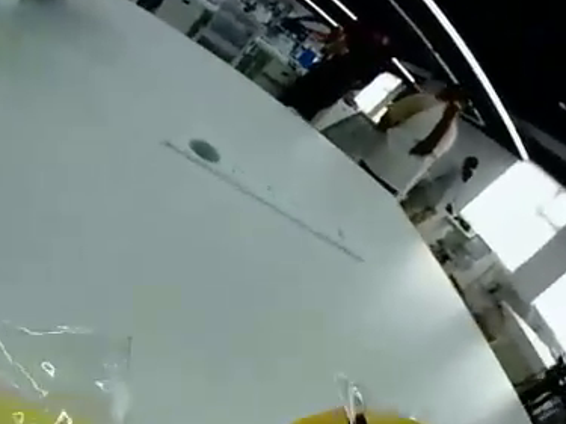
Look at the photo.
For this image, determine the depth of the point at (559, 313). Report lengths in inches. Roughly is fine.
116 inches, roughly.
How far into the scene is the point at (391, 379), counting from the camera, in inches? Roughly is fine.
About 10 inches from the camera.
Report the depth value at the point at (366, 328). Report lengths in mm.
Roughly 290 millimetres from the viewpoint.
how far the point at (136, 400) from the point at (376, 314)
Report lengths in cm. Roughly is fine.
Around 27 centimetres.
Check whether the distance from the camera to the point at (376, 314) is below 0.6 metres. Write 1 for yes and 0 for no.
1
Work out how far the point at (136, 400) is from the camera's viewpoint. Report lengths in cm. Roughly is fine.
Estimated at 11 centimetres.
